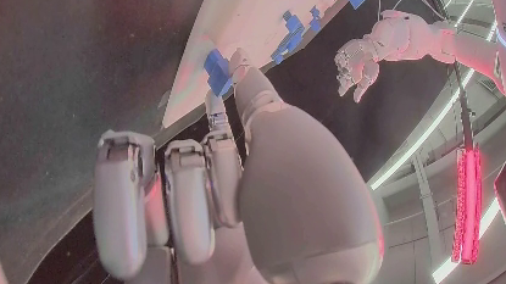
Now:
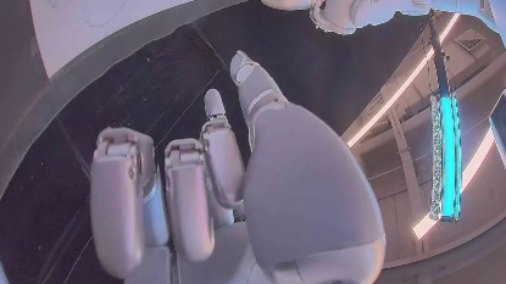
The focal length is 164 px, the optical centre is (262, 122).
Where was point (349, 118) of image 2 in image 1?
[377, 163]
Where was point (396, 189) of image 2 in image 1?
[416, 235]
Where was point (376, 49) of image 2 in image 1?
[406, 97]
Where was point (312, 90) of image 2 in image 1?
[346, 135]
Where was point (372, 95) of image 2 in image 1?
[400, 142]
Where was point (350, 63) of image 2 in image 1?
[382, 111]
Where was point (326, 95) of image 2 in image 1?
[358, 140]
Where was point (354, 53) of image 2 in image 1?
[386, 100]
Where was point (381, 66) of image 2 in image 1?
[410, 114]
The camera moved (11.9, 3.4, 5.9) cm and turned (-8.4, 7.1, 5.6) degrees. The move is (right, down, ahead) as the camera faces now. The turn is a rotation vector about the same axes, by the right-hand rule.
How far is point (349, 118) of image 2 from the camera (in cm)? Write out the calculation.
Same point in image 1: (377, 163)
Lens distortion: too large to triangulate
Depth ≈ 126.8 cm
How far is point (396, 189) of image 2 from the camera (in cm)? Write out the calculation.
Same point in image 1: (416, 235)
Lens distortion: too large to triangulate
Depth ≈ 209.8 cm
